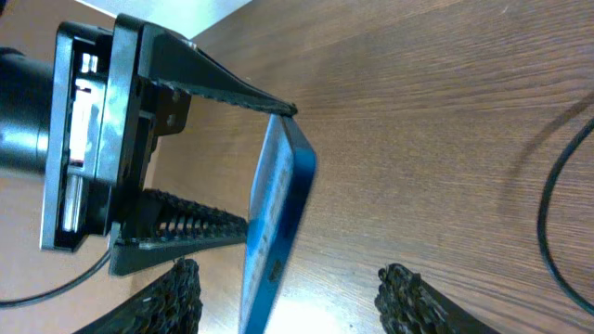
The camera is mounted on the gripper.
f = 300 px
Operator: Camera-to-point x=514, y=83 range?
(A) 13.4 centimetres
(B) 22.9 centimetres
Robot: (B)
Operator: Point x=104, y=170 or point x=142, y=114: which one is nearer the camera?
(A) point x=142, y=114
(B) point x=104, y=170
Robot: (B)
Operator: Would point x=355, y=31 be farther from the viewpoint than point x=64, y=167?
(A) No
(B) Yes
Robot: (B)
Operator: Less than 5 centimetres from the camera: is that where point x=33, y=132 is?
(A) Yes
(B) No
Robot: (B)
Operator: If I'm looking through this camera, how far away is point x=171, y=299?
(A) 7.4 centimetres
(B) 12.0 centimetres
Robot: (A)
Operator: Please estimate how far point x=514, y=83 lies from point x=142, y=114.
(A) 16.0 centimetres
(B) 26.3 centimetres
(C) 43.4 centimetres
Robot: (B)
